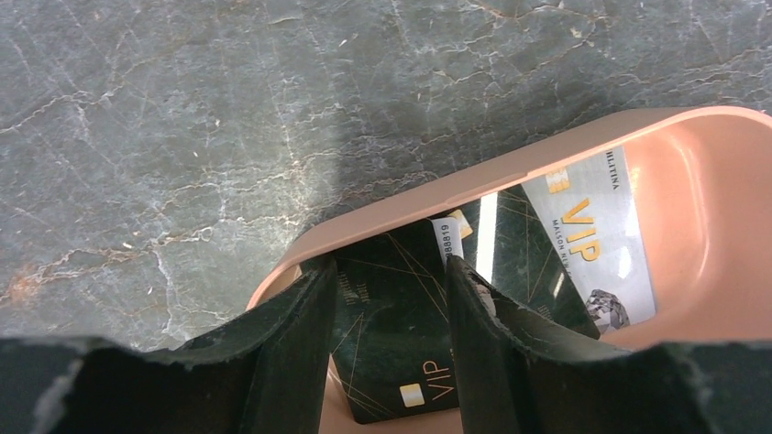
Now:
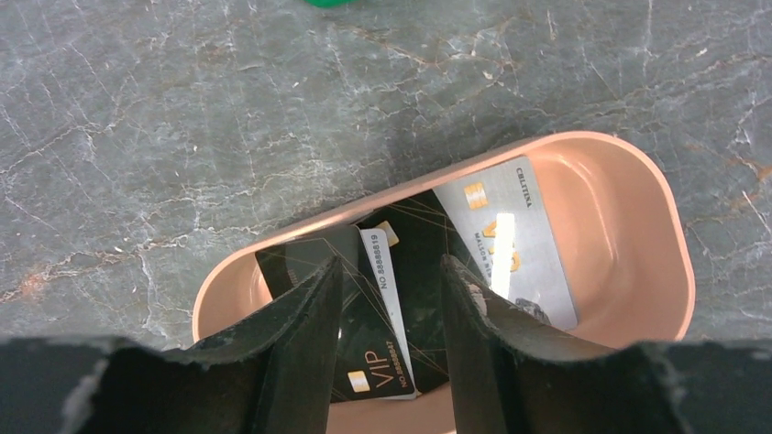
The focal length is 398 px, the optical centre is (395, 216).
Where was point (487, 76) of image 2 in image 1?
[575, 34]
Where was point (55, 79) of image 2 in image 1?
[26, 32]
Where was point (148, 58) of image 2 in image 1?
[152, 6]
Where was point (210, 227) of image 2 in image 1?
[239, 217]
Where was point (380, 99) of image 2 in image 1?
[446, 62]
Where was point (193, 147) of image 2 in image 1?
[215, 122]
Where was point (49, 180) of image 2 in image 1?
[31, 164]
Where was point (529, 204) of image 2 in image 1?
[616, 186]
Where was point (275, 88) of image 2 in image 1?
[317, 47]
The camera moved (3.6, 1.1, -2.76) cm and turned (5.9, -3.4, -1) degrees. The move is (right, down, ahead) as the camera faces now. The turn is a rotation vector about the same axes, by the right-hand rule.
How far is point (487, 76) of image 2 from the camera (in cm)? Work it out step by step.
Same point in image 1: (575, 34)
Lens distortion: small
With the camera's turn undone = (575, 34) rotated by (-5.9, 3.4, 1) degrees = (599, 80)
Shift in x = 599 − 487 = 112 px
Pixels from centre = 599 − 395 = 204 px
Depth = (focal length × move right − pixels from centre × move ahead) ÷ shift = (398 × 3.6 − 204 × (-2.76)) ÷ 112 = (1432.8 − (-563.04)) ÷ 112 = 1995.84 ÷ 112 = 17.8 cm
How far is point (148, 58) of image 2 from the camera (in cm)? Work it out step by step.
Same point in image 1: (152, 6)
Lens distortion: small
With the camera's turn undone = (152, 6) rotated by (-5.9, 3.4, 1) degrees = (197, 58)
Shift in x = 197 − 148 = 49 px
Pixels from centre = 197 − 395 = -198 px
Depth = (focal length × move right − pixels from centre × move ahead) ÷ shift = (398 × 3.6 − (-198) × (-2.76)) ÷ 49 = (1432.8 − 546.48) ÷ 49 = 886.32 ÷ 49 = 18.1 cm
